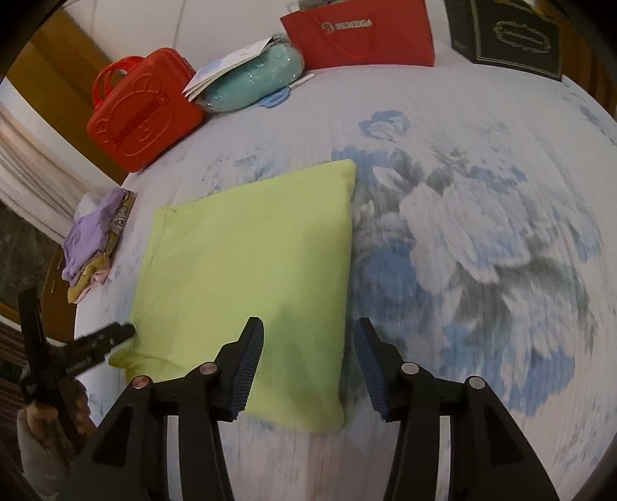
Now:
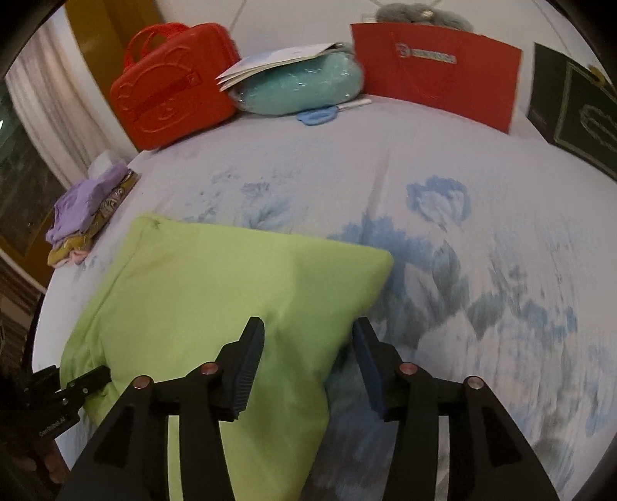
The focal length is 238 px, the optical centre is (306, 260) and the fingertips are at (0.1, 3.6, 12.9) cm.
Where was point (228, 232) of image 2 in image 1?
[237, 190]
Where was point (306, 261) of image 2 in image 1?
[299, 183]
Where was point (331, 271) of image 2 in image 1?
[319, 182]
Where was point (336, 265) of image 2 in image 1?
[321, 178]
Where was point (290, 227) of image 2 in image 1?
[281, 173]
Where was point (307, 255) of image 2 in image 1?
[299, 180]
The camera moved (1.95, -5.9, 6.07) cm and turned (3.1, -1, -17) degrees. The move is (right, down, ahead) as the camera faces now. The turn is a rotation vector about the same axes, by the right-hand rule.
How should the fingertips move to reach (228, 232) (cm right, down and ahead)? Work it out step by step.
Same point in image 1: (237, 190)
Lens distortion: too large to triangulate
Estimated depth ≈ 19.5 cm
Right of the camera ≈ -6.7 cm
Down from the camera ≈ -2.4 cm
From the fingertips = (right, down, depth) - fingertips = (-6.7, -2.4, 19.5) - (0.1, 3.6, 12.9) = (-6.8, -6.0, 6.6) cm
Between the fingers? no
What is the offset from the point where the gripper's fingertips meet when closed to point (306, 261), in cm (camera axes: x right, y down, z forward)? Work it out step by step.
Same point in image 1: (299, 183)
Lens distortion: small
Corrected for the turn = (299, 183) rotated by (-3.1, 1, 17) degrees = (324, 199)
Shift in y = 199 - 261 = -62 px
Pixels from centre = 199 - 260 = -61 px
Depth = (focal length × move down - pixels from centre × move ahead) / shift = (238 × (-5.9) - (-61) × 6.07) / (-62) = (-1404.2 - (-370.27)) / (-62) = -1033.93 / (-62) = 16.7 cm
Right of the camera = (x - centre x) × depth / focal length = (306 - 306) × 16.7 / 238 = 0.0 cm
Down from the camera = (y - centre y) × depth / focal length = (261 - 260) × 16.7 / 238 = 0.1 cm
From the fingertips = (right, down, depth) - fingertips = (0.0, 0.1, 16.7) - (0.1, 3.6, 12.9) = (-0.1, -3.5, 3.8) cm
Between the fingers? no
